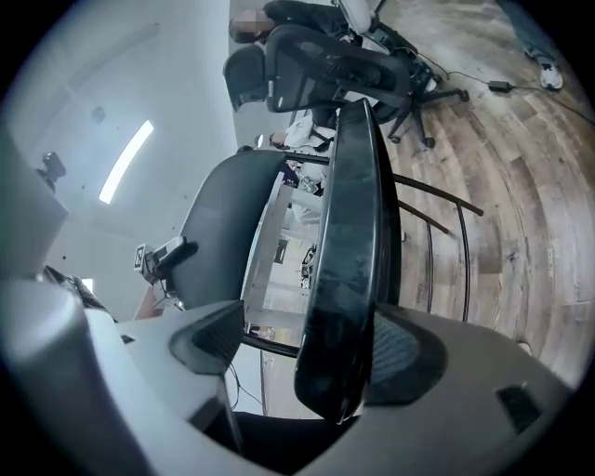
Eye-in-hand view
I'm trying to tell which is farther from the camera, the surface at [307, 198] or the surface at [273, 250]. The surface at [307, 198].
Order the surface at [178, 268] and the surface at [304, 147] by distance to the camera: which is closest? The surface at [178, 268].
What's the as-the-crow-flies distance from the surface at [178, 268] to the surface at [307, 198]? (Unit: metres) 0.503 m.
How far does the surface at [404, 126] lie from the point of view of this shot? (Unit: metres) 0.781 m.
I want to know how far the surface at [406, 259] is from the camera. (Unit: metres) 0.688 m.
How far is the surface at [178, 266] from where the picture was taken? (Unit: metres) 0.249 m.
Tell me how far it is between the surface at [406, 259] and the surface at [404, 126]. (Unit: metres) 1.032 m.
